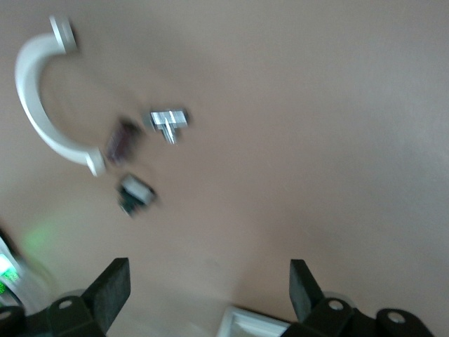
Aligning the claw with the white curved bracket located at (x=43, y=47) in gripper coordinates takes 22 centimetres left and 20 centimetres up.
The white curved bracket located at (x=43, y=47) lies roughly 35 centimetres from the fingertips.
